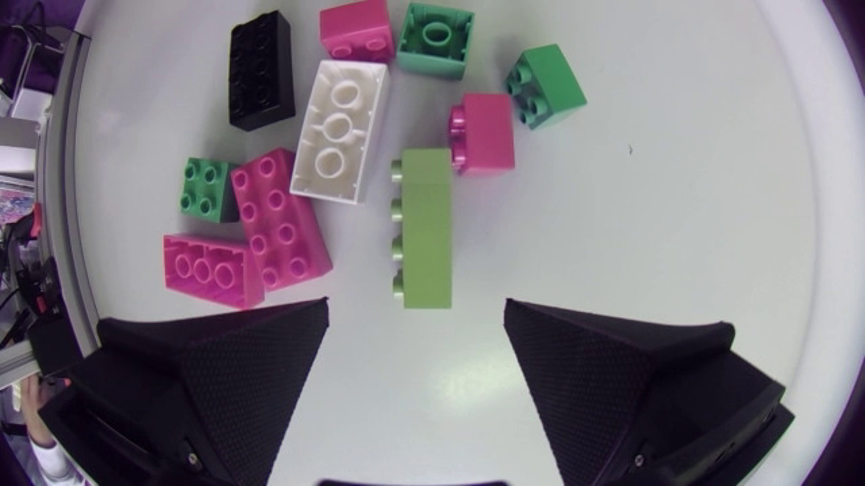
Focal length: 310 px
Q: Scanning the image from left to right, is the green small brick at (208, 203) passed before the lime brick at (422, 170)?
A: no B: yes
A: B
Q: Dragging the mouse pointer from the lime brick at (422, 170) to the green small brick at (208, 203) in this image, which way would it move, right or left?
A: left B: right
A: A
